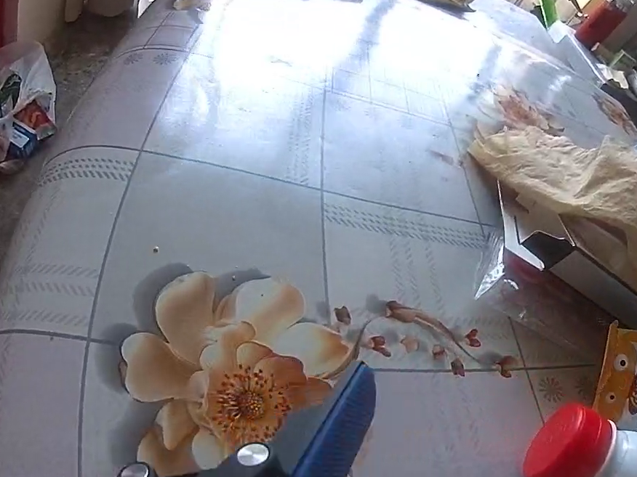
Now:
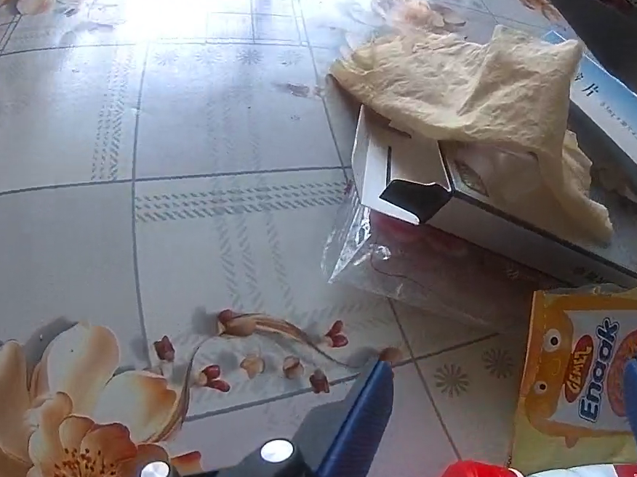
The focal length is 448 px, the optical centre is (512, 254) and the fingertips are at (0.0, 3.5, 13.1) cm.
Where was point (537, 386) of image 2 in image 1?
[608, 395]
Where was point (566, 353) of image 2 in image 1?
[631, 374]
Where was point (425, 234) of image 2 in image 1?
[545, 280]
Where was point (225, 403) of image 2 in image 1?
[386, 364]
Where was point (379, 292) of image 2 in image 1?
[507, 315]
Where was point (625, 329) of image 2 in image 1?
out of view
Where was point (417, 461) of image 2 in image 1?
[519, 441]
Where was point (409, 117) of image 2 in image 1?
[538, 194]
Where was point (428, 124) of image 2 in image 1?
[555, 200]
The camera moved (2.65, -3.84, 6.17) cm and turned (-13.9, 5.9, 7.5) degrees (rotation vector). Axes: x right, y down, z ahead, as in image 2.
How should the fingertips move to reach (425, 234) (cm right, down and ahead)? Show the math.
In image 1: (545, 280)
Lens distortion: small
Without the rotation = (545, 280) rotated by (13.9, -5.9, -7.5) degrees = (495, 169)
Shift in x = 495 - 425 = 70 px
Pixels from centre = 495 - 512 = -17 px
Depth = (focal length · move right - pixels from centre · move ahead) / shift = (448 · 2.65 - (-17) · 6.17) / 70 = (1187.2 - (-104.89)) / 70 = 1292.09 / 70 = 18.5 cm
Right of the camera = (x - centre x) · depth / focal length = (425 - 512) · 18.5 / 448 = -3.6 cm
Down from the camera = (y - centre y) · depth / focal length = (234 - 254) · 18.5 / 448 = -0.8 cm
From the fingertips = (right, down, depth) - fingertips = (-3.6, -0.8, 18.5) - (0.0, 3.5, 13.1) = (-3.6, -4.3, 5.4) cm
Between the fingers? no
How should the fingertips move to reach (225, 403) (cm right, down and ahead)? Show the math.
In image 1: (386, 364)
Lens distortion: too large to triangulate
Depth by eye ≈ 12.0 cm
Right of the camera ≈ -9.5 cm
Down from the camera ≈ 4.9 cm
From the fingertips = (right, down, depth) - fingertips = (-9.5, 4.9, 12.0) - (0.0, 3.5, 13.1) = (-9.5, 1.4, -1.1) cm
Between the fingers? no
